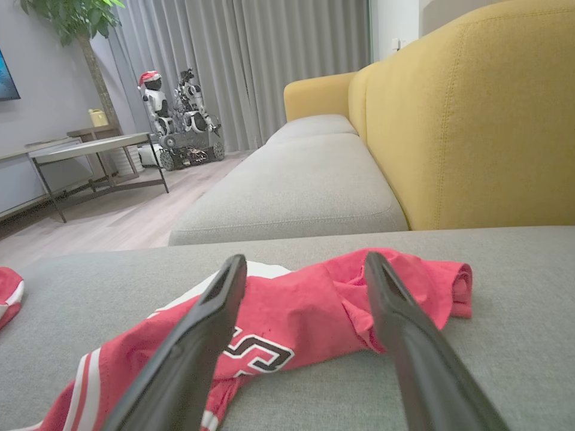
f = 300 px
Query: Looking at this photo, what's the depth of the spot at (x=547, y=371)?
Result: 188mm
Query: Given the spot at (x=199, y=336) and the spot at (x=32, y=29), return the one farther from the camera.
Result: The spot at (x=32, y=29)
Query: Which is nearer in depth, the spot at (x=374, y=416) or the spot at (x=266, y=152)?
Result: The spot at (x=374, y=416)
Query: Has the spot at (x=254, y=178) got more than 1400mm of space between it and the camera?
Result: No
